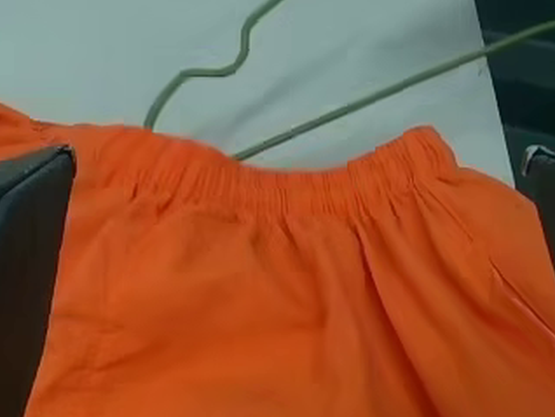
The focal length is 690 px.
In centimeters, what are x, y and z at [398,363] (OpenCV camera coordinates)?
(4.3, 5.5, 25.6)

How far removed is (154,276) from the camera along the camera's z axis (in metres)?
0.282

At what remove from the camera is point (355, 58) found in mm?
430

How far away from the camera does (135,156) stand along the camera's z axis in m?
0.338

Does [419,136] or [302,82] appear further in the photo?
[302,82]

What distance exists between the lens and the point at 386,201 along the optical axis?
0.999 feet

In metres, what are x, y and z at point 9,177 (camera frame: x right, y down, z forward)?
(-0.033, -0.004, 0.082)

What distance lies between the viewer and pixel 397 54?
1.420 ft

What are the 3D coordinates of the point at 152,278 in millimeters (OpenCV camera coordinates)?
(-51, 27, 281)

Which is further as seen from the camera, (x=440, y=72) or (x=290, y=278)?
(x=440, y=72)

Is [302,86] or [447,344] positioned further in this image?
[302,86]

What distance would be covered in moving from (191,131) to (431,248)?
0.158m

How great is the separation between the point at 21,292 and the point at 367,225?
231 mm

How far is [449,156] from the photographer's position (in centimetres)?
30.6

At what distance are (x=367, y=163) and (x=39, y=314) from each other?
0.247 metres

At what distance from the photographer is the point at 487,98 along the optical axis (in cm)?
39.4

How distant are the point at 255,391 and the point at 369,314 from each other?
0.173 ft

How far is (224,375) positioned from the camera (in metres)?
0.256

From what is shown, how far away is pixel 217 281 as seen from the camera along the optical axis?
279mm

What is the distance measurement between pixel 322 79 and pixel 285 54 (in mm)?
36

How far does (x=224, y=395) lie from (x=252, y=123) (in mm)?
176
